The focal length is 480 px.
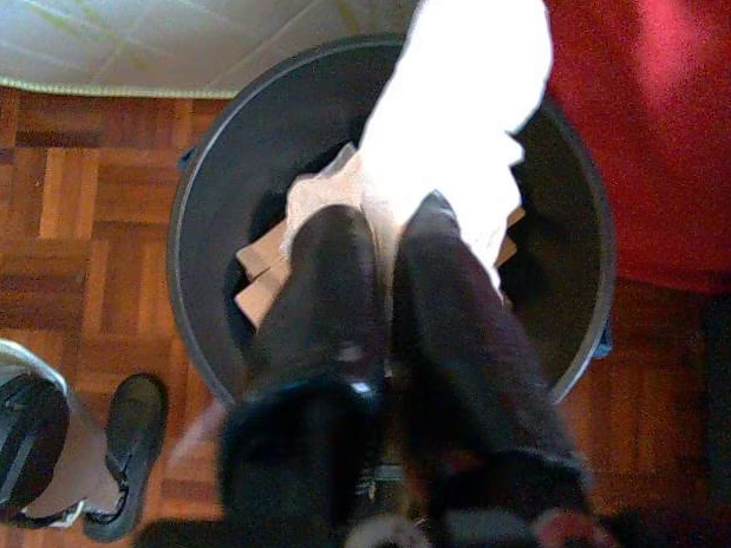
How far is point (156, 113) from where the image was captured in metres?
0.602

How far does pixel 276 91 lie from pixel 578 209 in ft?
0.712

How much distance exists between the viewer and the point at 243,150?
35.9 centimetres

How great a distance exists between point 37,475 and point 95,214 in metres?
0.411

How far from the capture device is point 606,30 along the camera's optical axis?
0.224 m

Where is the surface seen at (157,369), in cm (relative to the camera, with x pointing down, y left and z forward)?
(12.0, 26.3, 59.5)

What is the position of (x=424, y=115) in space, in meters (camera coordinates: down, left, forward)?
(-0.033, -0.012, 0.099)

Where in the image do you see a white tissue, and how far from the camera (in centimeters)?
(465,117), 10.4 centimeters

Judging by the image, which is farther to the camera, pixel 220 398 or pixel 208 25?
pixel 208 25

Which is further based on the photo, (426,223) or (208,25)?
(208,25)

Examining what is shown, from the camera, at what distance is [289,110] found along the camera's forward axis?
1.164 ft

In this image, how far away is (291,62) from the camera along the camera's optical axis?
1.025 ft

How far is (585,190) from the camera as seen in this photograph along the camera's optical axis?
286 millimetres

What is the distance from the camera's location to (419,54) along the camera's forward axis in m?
0.103

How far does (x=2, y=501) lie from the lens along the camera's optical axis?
0.855ft

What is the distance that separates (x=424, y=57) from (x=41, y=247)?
0.675 m

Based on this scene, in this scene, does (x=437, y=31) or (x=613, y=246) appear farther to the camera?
(x=613, y=246)

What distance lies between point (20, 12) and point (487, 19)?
509 mm
